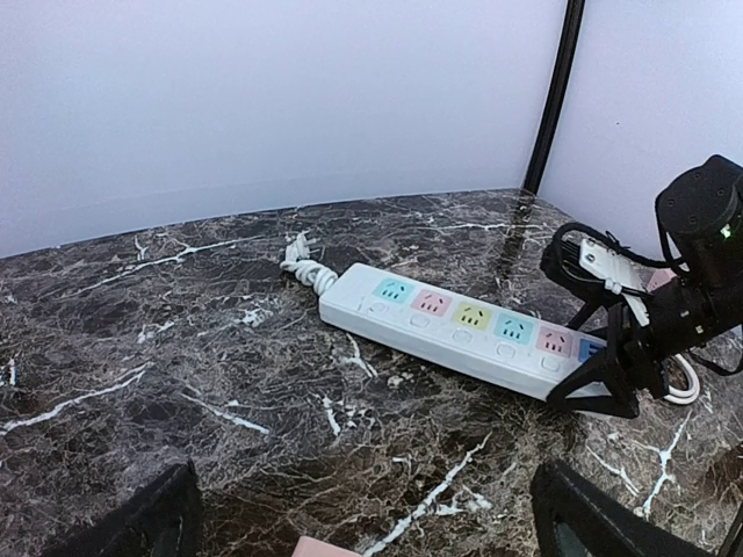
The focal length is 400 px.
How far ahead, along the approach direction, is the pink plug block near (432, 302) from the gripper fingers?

Around 28.3 centimetres.

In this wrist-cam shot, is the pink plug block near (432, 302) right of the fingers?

Yes.

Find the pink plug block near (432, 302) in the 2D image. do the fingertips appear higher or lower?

Lower.

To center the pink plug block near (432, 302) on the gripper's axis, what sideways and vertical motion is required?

6.5 centimetres right; 9.0 centimetres down.

